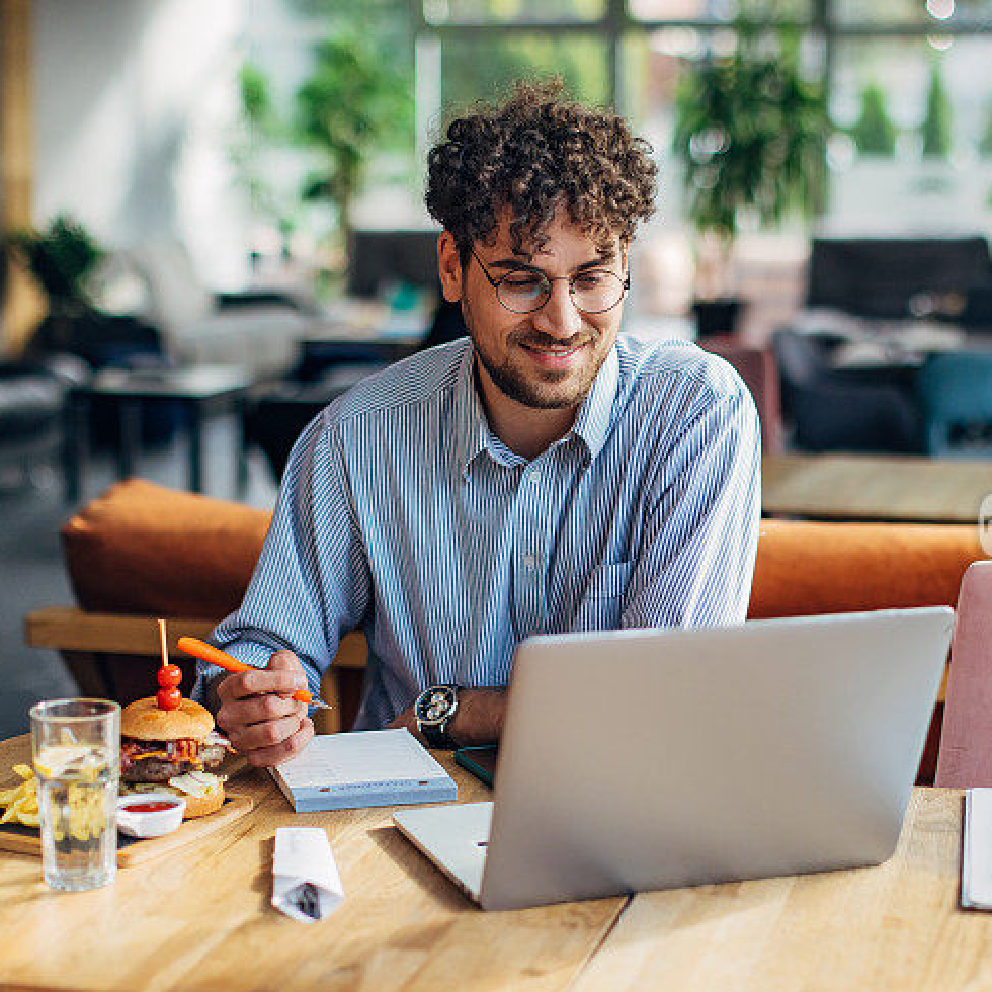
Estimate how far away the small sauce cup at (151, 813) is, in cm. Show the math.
Opposite edges: (116, 815), (184, 815)
True size ≈ 6.5 cm
Apparent size = 184 − 116 = 68 px
Focal length ≈ 1770 px
Distance from the camera = focal length × true size / apparent size = 1770 × 6.5 / 68 = 169.2 cm
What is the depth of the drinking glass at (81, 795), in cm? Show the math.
Opposite edges: (75, 698), (84, 891)
True size ≈ 17.1 cm
Apparent size = √((84 − 75)² + (891 − 698)²) = 193 px
Distance from the camera = focal length × true size / apparent size = 1770 × 17.1 / 193 = 156.8 cm
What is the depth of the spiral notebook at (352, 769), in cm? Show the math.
Opposite edges: (271, 777), (442, 766)
True size ≈ 17.8 cm
Apparent size = √((442 − 271)² + (777 − 766)²) = 171 px
Distance from the camera = focal length × true size / apparent size = 1770 × 17.8 / 171 = 184.2 cm
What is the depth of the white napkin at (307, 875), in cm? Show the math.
Opposite edges: (307, 826), (307, 923)
True size ≈ 8.5 cm
Apparent size = 923 − 826 = 97 px
Distance from the camera = focal length × true size / apparent size = 1770 × 8.5 / 97 = 155.1 cm
